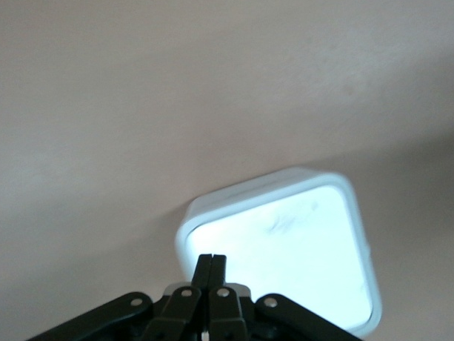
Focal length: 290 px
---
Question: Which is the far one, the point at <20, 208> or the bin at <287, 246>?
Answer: The point at <20, 208>, by depth.

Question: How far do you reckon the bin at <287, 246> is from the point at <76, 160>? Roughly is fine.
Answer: Approximately 25 cm.

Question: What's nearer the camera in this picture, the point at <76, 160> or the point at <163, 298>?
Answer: The point at <163, 298> is nearer the lens.

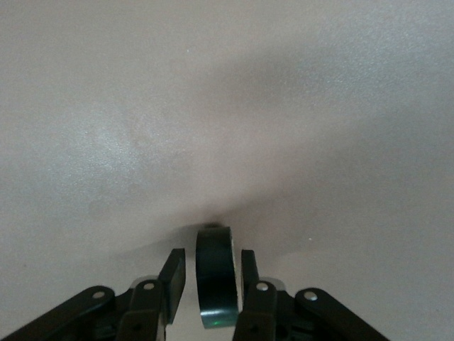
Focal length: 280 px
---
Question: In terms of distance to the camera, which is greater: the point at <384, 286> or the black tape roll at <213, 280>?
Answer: The point at <384, 286>, I'd say.

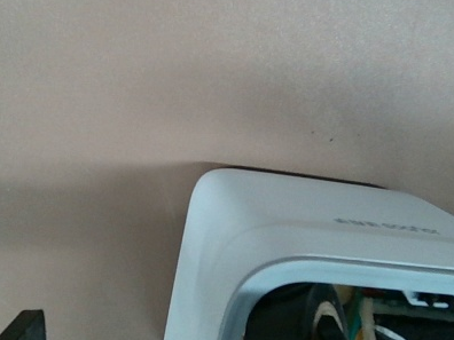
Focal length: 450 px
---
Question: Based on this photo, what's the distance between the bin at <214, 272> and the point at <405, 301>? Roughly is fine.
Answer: I get 7 cm.

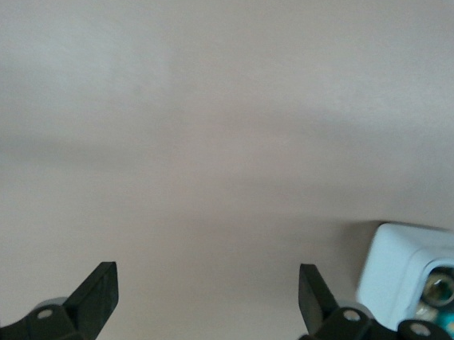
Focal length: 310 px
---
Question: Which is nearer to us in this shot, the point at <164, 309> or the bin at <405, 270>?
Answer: The closer one is the bin at <405, 270>.

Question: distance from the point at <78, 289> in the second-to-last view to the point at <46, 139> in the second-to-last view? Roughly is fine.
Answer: Somewhere around 9 cm.

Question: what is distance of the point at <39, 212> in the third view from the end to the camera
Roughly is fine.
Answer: Its depth is about 17 cm.

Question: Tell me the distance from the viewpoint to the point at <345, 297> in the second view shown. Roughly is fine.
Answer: I'd estimate 18 cm.

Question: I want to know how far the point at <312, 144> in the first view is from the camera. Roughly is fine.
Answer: Looks like 34 cm.

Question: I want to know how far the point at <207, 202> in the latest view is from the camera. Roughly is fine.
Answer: It's roughly 44 cm from the lens.

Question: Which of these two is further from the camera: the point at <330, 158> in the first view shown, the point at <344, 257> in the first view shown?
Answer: The point at <330, 158> in the first view shown is more distant.

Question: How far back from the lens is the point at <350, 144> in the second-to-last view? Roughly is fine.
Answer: Estimated at 26 cm.

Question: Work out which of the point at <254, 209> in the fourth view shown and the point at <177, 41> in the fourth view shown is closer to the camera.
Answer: The point at <177, 41> in the fourth view shown, by the look of it.

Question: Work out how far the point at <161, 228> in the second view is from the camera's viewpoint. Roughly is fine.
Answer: Roughly 17 cm from the viewpoint.

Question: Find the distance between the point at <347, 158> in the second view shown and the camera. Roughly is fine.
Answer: Estimated at 17 cm.

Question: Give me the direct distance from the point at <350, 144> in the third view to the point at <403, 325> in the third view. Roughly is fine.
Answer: Estimated: 12 cm.

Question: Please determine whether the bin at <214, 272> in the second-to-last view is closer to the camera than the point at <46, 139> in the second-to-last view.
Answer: yep

